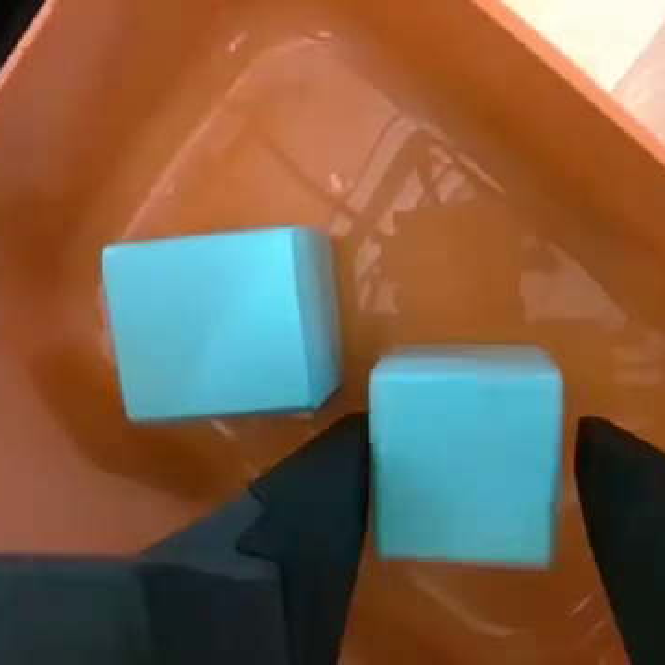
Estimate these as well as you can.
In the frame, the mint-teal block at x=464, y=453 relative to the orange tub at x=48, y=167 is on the right.
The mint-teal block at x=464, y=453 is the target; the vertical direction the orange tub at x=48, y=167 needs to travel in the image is down.
